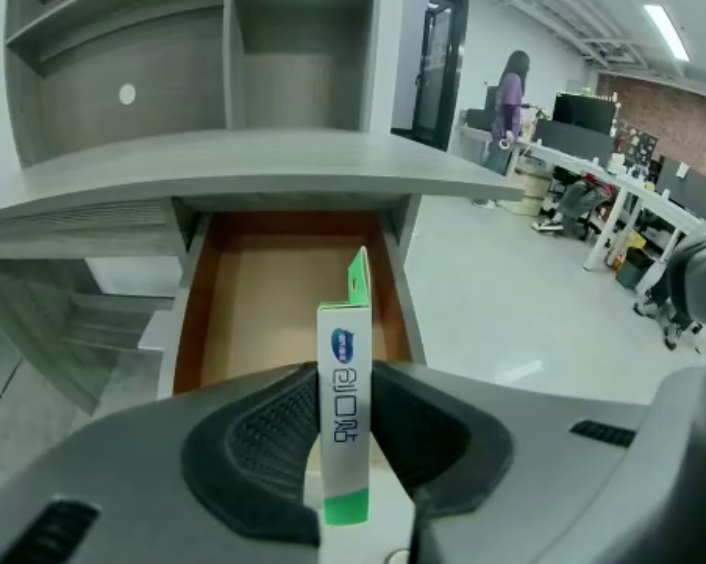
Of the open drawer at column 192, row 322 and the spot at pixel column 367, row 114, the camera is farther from the spot at pixel column 367, row 114.
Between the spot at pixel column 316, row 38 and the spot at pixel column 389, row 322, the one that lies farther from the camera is the spot at pixel column 316, row 38.
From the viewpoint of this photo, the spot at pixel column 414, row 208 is 198 millimeters away.
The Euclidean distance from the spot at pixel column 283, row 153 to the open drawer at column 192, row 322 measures 159 millimeters.
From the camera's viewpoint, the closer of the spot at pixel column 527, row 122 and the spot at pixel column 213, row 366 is the spot at pixel column 213, row 366.
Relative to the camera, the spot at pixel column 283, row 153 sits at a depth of 174 millimeters.
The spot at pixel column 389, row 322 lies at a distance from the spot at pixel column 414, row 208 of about 104 millimeters.
